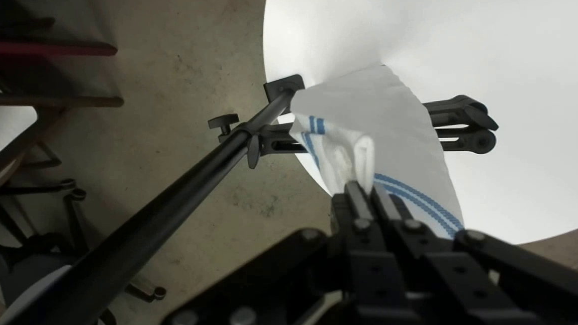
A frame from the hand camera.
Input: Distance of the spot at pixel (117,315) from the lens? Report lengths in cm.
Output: 215.1 cm
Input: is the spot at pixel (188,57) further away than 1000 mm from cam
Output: yes
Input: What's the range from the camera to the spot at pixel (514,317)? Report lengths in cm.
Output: 7.8 cm
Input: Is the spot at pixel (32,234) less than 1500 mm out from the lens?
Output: no
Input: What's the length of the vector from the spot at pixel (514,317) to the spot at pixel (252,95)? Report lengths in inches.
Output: 62.0 in
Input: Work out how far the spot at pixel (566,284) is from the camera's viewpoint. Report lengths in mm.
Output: 98 mm
